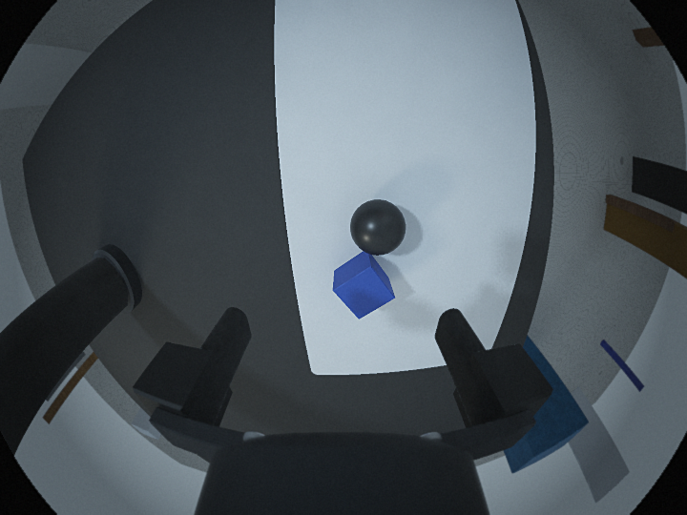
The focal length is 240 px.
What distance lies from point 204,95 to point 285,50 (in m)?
0.07

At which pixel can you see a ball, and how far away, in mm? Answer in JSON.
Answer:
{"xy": [378, 227], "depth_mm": 148}

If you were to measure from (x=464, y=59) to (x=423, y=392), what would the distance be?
378 millimetres

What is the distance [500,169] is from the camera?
0.542 ft

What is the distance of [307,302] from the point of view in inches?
8.57

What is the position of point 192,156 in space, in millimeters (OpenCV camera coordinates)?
(-128, -85, 162)

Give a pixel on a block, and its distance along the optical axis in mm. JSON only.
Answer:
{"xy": [363, 284], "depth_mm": 171}

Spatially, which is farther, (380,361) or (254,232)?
(380,361)

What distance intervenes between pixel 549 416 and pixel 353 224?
131.1 centimetres

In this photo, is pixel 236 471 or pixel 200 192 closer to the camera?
pixel 236 471

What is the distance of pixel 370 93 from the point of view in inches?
5.76

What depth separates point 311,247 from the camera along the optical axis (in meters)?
0.20

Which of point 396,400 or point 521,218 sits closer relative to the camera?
point 521,218

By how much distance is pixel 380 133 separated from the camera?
0.521 ft

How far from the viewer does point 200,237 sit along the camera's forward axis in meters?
0.19

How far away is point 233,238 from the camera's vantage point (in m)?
0.19

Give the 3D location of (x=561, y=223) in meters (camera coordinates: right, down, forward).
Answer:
(1.126, -0.175, 0.865)

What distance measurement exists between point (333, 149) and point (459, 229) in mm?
123

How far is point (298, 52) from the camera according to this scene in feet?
0.43
